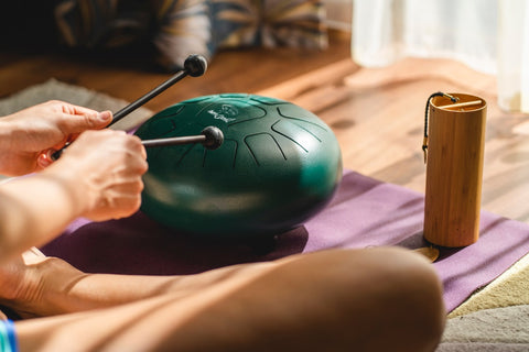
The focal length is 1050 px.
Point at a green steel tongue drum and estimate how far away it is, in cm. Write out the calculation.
Pixel: (241, 168)
Edges: (144, 175), (341, 162)
Apparent size = √((341 − 144)² + (175 − 162)²) = 197 px
True size ≈ 22.2 cm
Distance = focal length × true size / apparent size = 1050 × 22.2 / 197 = 118.3 cm
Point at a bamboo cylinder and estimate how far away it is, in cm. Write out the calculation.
Pixel: (454, 171)
Edges: (450, 246), (459, 94)
Apparent size = √((459 − 450)² + (246 − 94)²) = 152 px
True size ≈ 17.5 cm
Distance = focal length × true size / apparent size = 1050 × 17.5 / 152 = 120.9 cm
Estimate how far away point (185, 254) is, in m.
1.254
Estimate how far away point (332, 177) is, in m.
1.215
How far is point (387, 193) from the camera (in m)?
1.381
